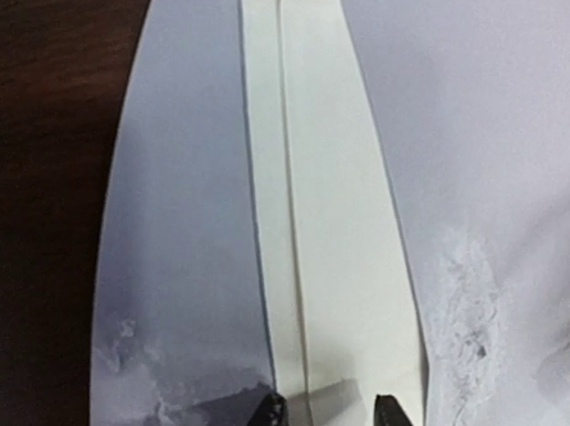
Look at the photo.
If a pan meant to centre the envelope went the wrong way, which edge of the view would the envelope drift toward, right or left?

right

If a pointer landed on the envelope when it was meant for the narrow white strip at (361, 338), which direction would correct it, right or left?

left

